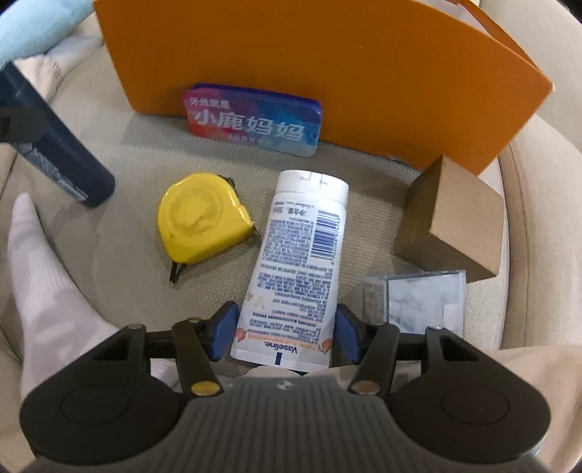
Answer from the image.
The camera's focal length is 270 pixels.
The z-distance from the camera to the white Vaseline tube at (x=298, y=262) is 15 centimeters.
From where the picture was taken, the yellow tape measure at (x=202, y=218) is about 16 centimeters away.
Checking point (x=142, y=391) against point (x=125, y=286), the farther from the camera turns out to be point (x=125, y=286).
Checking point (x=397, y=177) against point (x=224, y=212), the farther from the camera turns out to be point (x=397, y=177).
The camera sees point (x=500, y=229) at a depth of 14 centimeters.
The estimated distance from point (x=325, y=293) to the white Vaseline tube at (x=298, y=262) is 2 centimeters.
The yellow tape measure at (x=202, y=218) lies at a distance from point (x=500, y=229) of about 19 centimeters.
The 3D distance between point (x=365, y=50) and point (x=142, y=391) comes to 16 centimeters.
